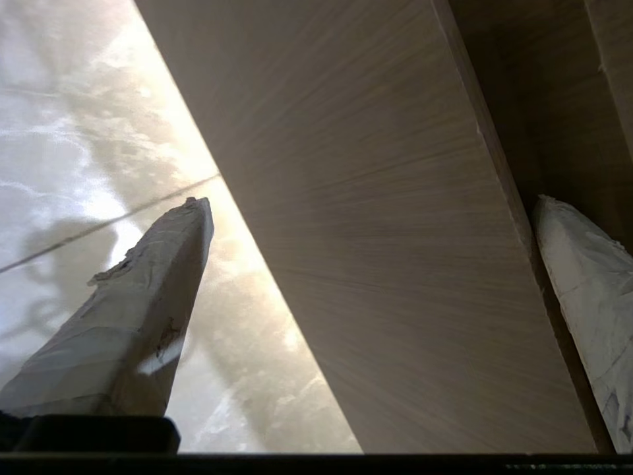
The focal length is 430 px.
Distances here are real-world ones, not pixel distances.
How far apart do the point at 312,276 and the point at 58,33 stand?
40.4cm

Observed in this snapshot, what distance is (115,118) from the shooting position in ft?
1.593

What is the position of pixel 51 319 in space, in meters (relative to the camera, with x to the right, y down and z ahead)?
(-0.272, 0.085, 0.455)

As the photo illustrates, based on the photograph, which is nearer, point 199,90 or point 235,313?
point 199,90

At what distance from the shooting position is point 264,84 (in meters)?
0.192

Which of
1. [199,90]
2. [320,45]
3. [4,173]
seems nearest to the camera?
[320,45]

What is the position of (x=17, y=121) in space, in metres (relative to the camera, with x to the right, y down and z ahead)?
(-0.299, -0.117, 0.446)

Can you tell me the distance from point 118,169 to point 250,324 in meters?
0.236

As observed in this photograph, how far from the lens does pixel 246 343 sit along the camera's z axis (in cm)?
54.3

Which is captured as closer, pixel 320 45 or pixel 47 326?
pixel 320 45

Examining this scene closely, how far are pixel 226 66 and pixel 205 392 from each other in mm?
417

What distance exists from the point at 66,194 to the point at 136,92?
0.135 metres

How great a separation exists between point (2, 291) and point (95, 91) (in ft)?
0.740

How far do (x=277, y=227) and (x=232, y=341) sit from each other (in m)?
0.304

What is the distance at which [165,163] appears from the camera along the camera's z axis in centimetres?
50.9

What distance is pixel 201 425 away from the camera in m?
0.527

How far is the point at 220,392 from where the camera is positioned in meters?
0.534

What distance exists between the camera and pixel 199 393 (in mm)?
519

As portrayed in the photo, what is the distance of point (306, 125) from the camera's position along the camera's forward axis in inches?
6.90

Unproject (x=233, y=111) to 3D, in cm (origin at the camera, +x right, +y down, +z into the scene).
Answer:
(-4.5, -6.9, 23.9)

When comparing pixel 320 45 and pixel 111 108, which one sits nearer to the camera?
pixel 320 45

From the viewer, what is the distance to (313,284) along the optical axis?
0.899 ft

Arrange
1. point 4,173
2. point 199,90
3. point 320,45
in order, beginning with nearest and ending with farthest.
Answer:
1. point 320,45
2. point 199,90
3. point 4,173
